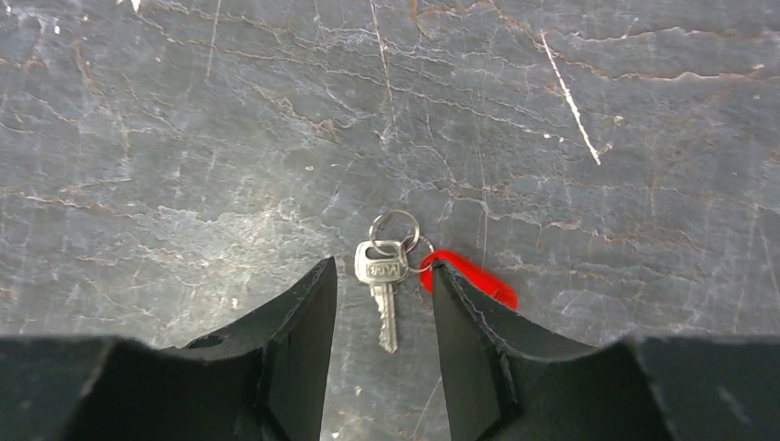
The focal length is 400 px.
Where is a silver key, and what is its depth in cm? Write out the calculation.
Location: (383, 271)
Endpoints: (382, 241), (382, 346)
Span in pixels = 346 - 241 = 105 px
Physical span ≈ 5.0 cm
Depth = focal length * physical span / span in pixels = 400 * 5.0 / 105 = 19.0 cm
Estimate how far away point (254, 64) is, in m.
0.19
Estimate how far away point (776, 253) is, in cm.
18.3
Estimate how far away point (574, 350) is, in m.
0.07
